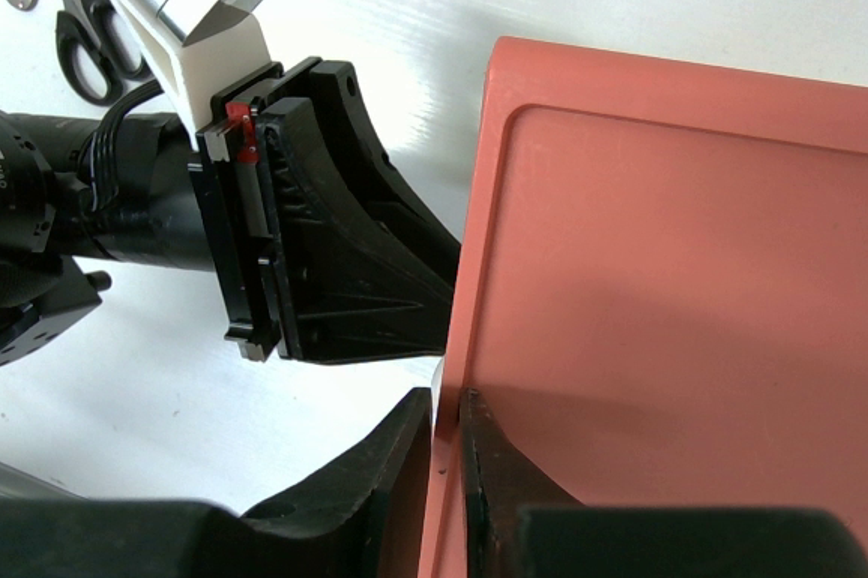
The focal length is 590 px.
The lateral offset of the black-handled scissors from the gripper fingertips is 9.3 in to the left.
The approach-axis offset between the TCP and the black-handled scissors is 11.6 in.
